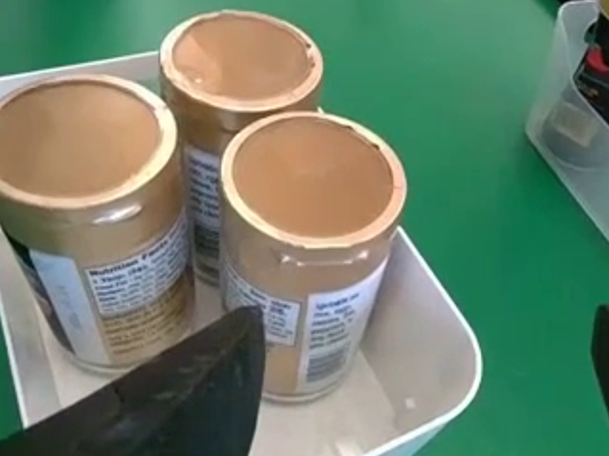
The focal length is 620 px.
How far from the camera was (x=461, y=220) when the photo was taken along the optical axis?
34.3cm

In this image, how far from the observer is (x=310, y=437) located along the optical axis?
0.846ft

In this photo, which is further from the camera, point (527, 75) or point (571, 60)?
point (527, 75)

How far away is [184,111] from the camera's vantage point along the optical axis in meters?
0.219

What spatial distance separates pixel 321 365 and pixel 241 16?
13.7 cm

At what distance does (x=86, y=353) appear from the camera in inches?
9.66

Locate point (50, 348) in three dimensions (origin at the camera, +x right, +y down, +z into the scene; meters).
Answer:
(-0.105, 0.050, 0.270)

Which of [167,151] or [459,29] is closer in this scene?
[167,151]

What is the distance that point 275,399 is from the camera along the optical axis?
262mm

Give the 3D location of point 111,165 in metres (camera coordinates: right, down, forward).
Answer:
(-0.059, -0.020, 0.200)

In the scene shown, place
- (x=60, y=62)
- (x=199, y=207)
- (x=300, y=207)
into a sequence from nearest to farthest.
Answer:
(x=300, y=207) → (x=199, y=207) → (x=60, y=62)

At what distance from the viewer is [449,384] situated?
22.0 centimetres

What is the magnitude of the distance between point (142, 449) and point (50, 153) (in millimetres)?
156

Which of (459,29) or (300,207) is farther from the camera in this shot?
(459,29)

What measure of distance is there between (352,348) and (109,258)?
9.3 centimetres

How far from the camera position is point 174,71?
8.62 inches

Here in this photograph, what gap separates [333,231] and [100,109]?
8.8 cm

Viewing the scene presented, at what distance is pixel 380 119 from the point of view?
391mm

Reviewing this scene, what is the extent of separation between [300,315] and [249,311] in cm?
10.8

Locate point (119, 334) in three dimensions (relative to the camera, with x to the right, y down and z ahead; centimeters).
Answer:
(-6.7, 3.9, 23.6)

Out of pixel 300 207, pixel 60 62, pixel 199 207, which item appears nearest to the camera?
pixel 300 207

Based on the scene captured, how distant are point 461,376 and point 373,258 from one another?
57 mm

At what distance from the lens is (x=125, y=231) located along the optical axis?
0.194m
